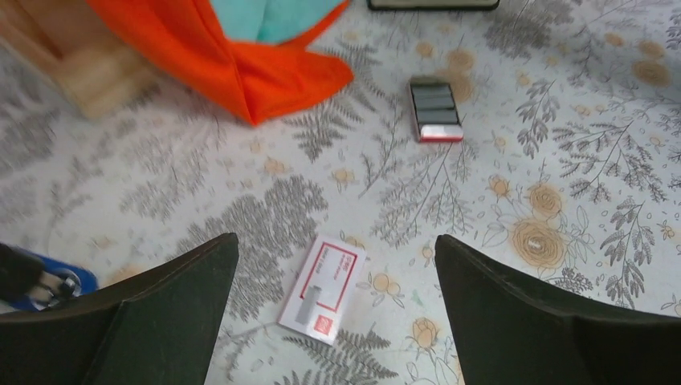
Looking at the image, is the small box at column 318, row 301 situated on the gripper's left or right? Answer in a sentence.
Aligning the TCP with the small box at column 318, row 301 requires a shift to the left.
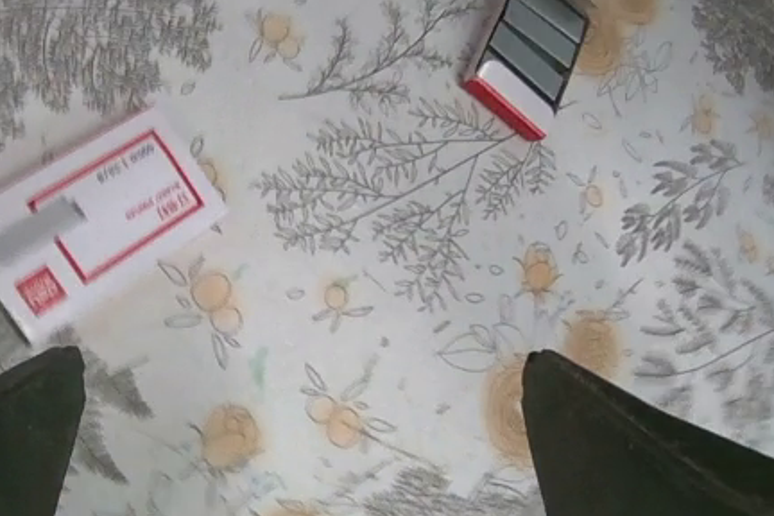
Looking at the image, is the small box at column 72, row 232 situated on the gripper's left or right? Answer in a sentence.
Aligning the TCP with the small box at column 72, row 232 requires a shift to the left.
